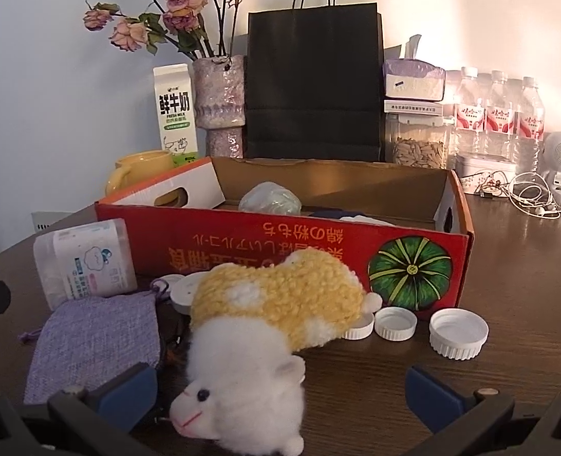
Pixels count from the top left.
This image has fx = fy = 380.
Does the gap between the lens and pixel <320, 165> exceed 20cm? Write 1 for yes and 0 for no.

1

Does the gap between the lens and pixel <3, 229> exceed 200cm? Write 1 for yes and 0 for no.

0

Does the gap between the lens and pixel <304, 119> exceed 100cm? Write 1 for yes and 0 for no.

0

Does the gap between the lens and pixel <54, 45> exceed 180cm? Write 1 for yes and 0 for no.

0

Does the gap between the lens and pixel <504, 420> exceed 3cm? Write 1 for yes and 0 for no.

1

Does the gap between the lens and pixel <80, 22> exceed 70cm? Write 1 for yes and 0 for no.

1

